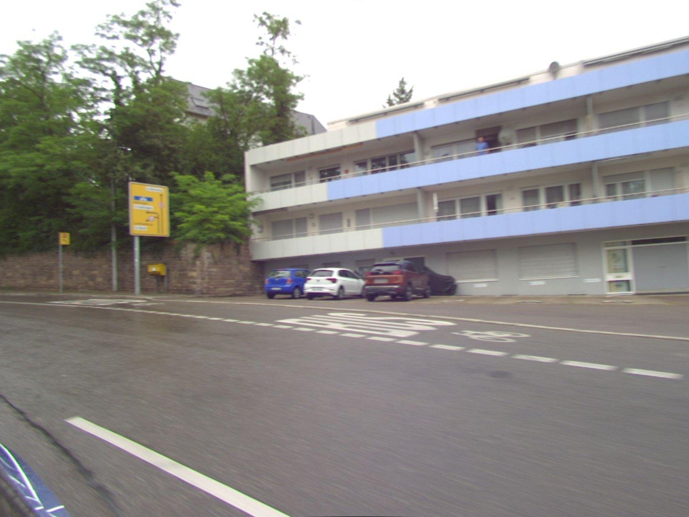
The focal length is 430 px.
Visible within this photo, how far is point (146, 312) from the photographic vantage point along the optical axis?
13859 millimetres

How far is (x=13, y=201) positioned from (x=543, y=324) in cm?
3351

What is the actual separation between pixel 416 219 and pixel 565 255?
23.9 ft

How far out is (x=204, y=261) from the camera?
22.2m

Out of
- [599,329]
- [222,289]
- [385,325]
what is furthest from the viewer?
[222,289]

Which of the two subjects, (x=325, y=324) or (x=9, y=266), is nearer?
(x=325, y=324)

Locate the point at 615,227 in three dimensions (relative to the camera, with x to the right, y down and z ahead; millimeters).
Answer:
(11804, -1316, 18227)

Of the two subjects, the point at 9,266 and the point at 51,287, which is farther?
the point at 9,266

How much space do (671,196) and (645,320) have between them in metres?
10.3

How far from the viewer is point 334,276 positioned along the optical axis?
19081 mm

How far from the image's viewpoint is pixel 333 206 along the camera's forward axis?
24.8 m

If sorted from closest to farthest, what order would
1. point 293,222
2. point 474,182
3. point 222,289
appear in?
point 474,182, point 222,289, point 293,222

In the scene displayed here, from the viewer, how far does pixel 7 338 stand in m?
8.97

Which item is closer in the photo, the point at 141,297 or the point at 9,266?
the point at 141,297

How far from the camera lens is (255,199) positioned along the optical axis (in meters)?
24.9

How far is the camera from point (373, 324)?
9631 millimetres

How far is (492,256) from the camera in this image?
815 inches

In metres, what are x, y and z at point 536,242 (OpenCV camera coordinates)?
(8.96, -0.71, 19.71)

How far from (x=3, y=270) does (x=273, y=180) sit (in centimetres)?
1979

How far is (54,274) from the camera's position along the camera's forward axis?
27.5 meters

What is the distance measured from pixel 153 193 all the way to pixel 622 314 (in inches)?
807

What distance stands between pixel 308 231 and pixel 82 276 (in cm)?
1380

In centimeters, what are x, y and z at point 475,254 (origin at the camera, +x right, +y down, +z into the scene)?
(653, -18, 2113)
